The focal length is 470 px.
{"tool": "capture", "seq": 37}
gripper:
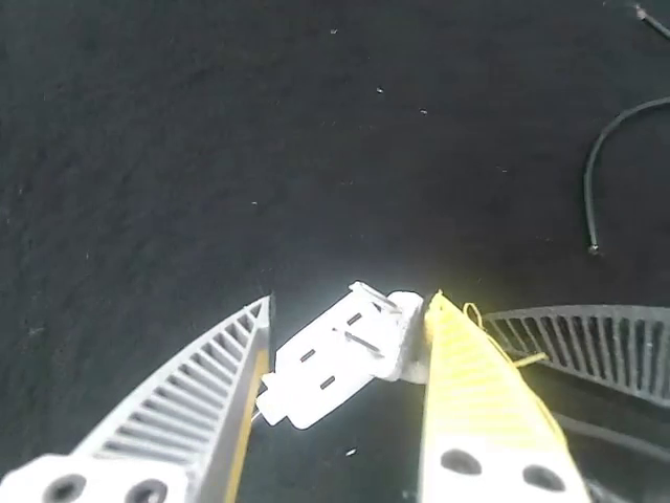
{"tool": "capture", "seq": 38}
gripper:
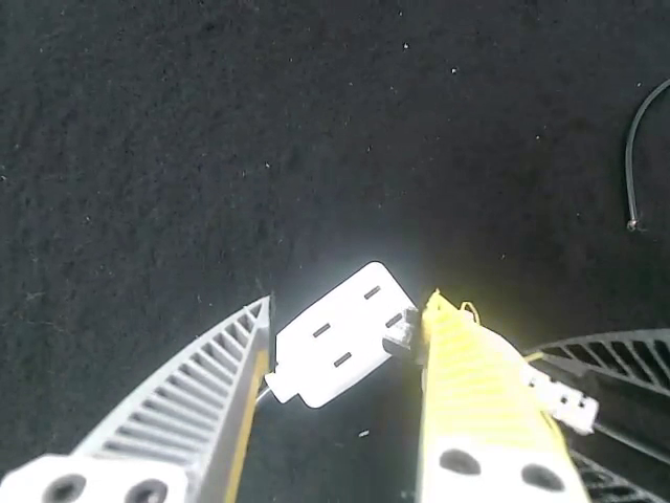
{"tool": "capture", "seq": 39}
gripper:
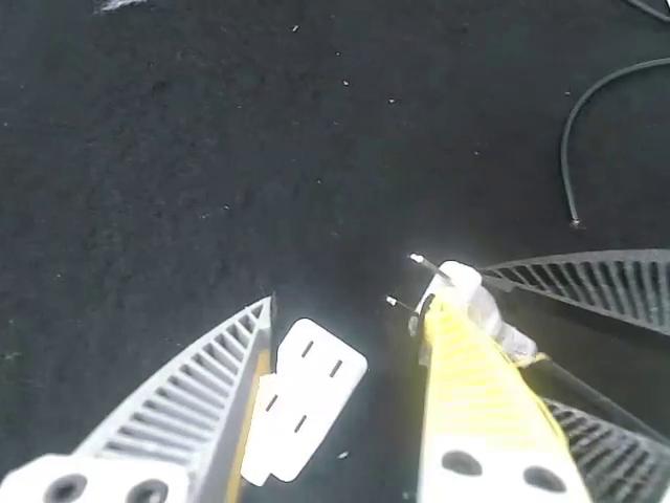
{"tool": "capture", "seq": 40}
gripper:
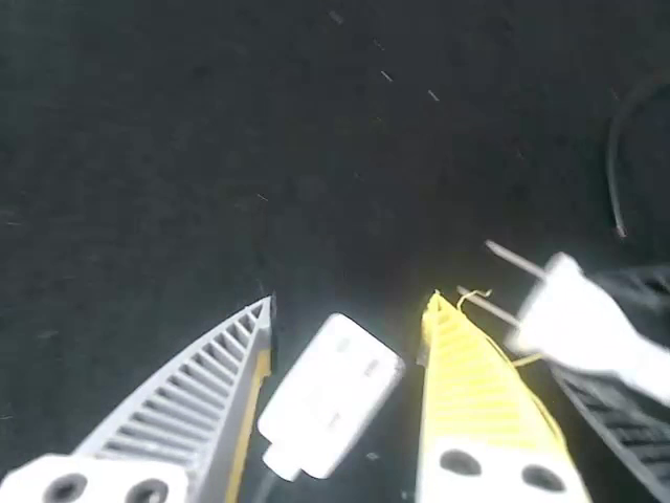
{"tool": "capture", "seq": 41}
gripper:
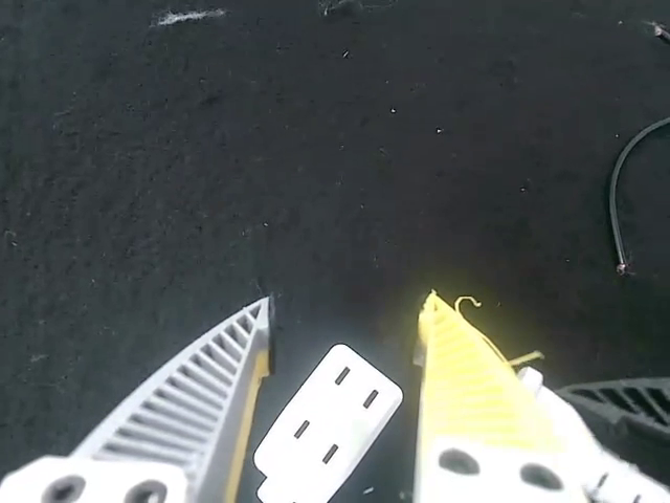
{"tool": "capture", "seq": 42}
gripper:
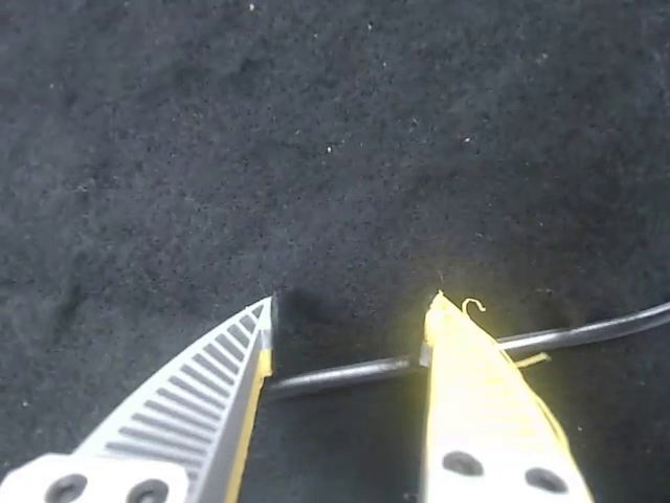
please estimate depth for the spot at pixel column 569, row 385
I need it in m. 0.122
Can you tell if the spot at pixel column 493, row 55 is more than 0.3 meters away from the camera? No
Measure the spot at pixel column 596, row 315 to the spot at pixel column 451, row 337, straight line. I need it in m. 0.044
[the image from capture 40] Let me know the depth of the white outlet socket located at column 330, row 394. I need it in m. 0.162
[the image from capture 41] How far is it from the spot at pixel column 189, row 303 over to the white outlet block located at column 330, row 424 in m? 0.074
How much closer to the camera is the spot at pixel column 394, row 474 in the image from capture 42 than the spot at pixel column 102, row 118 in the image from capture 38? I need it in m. 0.072
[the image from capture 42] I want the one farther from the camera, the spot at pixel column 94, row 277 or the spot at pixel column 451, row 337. spot at pixel column 94, row 277
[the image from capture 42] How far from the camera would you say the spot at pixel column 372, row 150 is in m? 0.120
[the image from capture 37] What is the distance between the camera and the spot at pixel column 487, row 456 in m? 0.071
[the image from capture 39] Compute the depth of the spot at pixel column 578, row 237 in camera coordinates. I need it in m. 0.204
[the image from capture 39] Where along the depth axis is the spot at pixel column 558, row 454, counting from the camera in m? 0.073
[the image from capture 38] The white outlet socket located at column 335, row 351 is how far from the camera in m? 0.160
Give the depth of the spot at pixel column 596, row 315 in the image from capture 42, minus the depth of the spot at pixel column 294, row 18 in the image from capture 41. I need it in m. -0.134
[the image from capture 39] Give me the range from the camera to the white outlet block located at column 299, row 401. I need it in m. 0.168
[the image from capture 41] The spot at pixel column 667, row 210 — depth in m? 0.212
